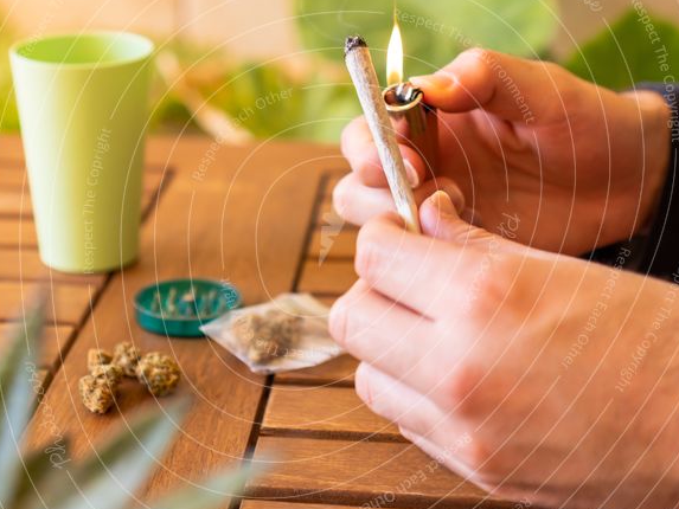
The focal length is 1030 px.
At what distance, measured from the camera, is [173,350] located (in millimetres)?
481

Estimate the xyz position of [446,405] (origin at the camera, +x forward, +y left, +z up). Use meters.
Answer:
(0.37, -0.04, -0.05)

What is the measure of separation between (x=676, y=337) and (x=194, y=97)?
1.08 meters

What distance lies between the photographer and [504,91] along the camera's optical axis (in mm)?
533

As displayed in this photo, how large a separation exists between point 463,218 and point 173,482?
24 centimetres

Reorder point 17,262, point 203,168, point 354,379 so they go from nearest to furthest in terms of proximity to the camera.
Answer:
point 354,379, point 17,262, point 203,168

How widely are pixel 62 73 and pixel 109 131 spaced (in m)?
0.04

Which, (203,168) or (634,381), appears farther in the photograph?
(203,168)

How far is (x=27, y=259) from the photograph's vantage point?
579mm

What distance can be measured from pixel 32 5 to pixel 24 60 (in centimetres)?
114

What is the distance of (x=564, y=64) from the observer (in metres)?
1.26

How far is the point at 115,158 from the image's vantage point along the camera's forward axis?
556 mm

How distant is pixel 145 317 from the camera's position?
19.6 inches

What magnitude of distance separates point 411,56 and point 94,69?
0.67m

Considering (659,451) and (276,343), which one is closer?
(659,451)

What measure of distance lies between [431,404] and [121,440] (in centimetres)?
12

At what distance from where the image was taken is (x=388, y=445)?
416 millimetres

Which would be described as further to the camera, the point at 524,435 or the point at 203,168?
the point at 203,168

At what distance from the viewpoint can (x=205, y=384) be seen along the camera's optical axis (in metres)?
0.45

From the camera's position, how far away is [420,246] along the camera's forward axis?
0.38 m

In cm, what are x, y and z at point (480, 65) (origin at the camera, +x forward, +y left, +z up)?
(51, -7, 9)

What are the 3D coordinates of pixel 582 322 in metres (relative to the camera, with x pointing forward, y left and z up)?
(0.38, -0.09, -0.03)

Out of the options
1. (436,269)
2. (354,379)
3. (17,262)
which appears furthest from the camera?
(17,262)
